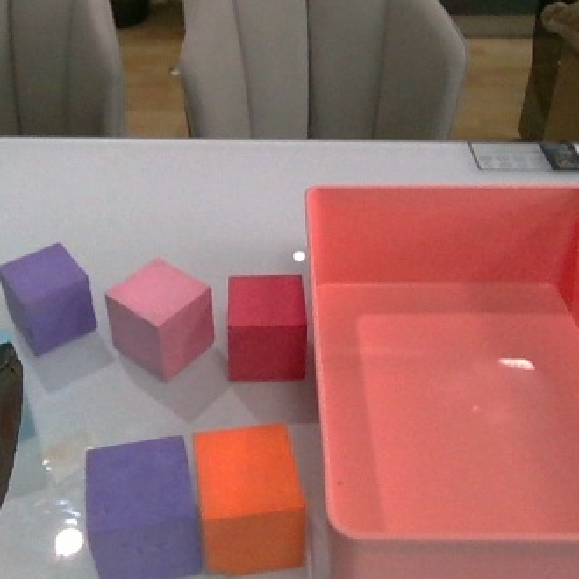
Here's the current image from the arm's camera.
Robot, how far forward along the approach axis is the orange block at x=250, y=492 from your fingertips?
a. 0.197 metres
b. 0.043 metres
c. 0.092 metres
a
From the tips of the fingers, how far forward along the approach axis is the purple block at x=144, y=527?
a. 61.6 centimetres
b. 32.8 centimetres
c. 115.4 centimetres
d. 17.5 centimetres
d
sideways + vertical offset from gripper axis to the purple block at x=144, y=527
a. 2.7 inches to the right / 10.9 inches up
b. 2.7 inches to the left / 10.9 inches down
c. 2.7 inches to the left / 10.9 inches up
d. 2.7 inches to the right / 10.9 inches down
b
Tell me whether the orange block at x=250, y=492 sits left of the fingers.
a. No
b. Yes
b
